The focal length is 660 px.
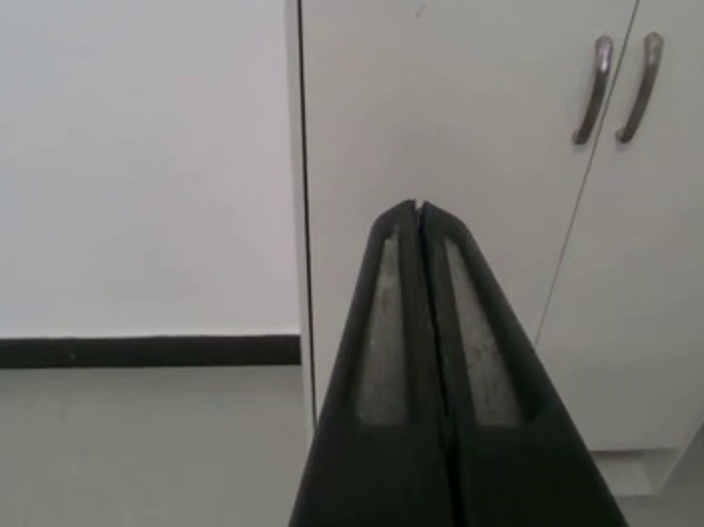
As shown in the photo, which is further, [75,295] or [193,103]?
[75,295]

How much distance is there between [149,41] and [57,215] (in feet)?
1.03

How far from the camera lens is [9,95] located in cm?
82.6

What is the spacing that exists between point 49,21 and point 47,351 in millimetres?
590

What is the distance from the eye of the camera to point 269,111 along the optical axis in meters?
0.85

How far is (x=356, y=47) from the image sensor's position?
48.4cm

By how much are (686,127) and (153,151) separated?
648 millimetres

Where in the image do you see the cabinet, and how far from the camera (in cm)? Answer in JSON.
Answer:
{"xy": [628, 183], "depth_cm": 59.7}

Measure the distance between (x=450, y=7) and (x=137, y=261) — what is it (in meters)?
0.70

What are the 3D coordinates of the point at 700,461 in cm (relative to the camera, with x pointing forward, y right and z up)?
(106.4, 57.1, -32.5)

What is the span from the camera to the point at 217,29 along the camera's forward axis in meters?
0.78

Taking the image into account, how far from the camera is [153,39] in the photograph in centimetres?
78.5

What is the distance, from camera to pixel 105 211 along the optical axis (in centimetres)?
95.2

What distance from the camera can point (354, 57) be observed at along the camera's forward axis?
489 mm

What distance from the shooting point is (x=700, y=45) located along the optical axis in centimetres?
50.8

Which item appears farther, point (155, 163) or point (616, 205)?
point (155, 163)

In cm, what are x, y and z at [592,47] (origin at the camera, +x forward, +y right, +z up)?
(50.2, 18.6, 16.8)

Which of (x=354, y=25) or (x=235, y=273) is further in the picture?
(x=235, y=273)
